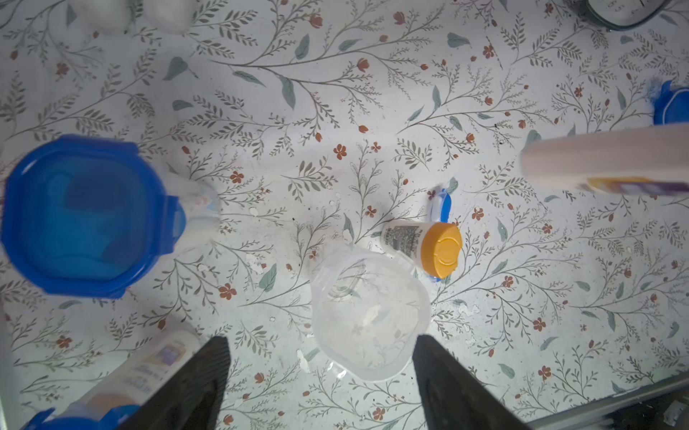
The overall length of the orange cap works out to 4.1 cm.
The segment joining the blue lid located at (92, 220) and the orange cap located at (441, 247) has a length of 23.3 cm.
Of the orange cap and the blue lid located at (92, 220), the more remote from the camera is the orange cap.
